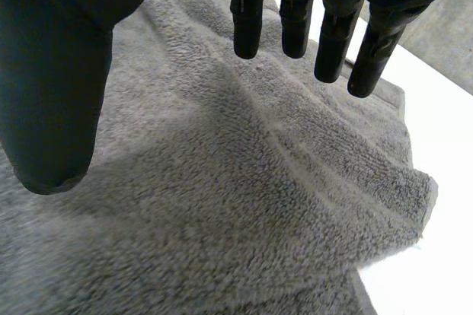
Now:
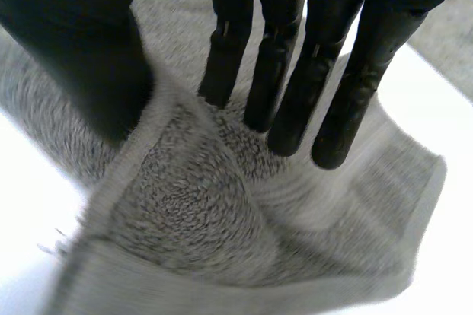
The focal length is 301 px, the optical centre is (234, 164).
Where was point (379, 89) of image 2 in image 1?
[467, 145]
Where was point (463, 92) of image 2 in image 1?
out of view
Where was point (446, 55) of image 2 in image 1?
out of view
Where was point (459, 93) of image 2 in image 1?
out of view
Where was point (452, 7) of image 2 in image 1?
out of view
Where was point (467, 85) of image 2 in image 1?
out of view
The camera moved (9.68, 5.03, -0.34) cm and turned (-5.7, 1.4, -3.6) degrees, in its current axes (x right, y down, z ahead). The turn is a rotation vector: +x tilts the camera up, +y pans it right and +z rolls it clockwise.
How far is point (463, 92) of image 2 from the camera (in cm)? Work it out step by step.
In image 1: out of view, so can't triangulate
Depth by eye ≈ 52.4 cm
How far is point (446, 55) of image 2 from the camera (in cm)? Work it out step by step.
In image 1: out of view, so can't triangulate
Depth by eye ≈ 52.6 cm
